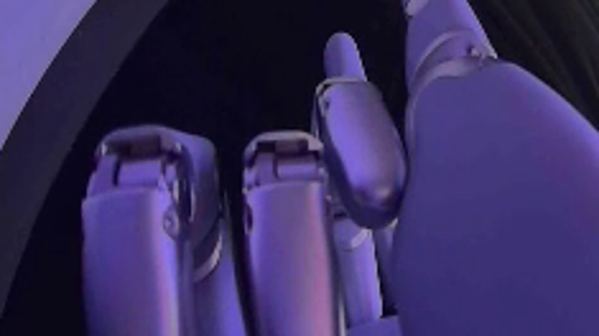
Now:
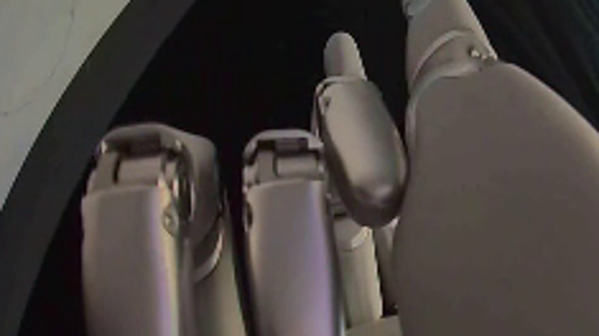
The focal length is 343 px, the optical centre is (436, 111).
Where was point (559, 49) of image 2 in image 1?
[556, 41]
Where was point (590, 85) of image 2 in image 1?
[586, 78]
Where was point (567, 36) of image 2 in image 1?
[564, 28]
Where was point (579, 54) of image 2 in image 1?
[576, 47]
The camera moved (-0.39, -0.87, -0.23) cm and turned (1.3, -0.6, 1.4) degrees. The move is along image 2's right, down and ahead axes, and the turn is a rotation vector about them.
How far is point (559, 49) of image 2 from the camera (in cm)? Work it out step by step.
In image 1: (556, 41)
Lens distortion: too large to triangulate
Estimated depth ≈ 133.3 cm
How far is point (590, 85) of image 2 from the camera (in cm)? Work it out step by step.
In image 1: (586, 78)
Lens distortion: too large to triangulate
Estimated depth ≈ 140.5 cm
